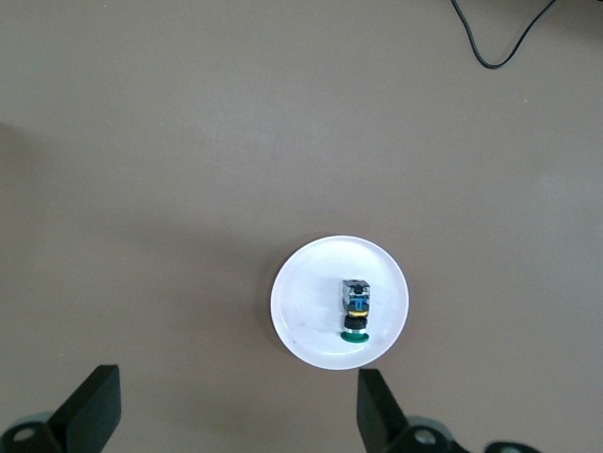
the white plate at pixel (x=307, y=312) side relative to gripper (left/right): Right.
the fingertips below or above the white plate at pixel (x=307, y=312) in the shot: Below.
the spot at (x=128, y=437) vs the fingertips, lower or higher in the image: Lower.
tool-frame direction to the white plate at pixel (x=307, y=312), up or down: Down.
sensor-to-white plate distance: 22.0 inches.
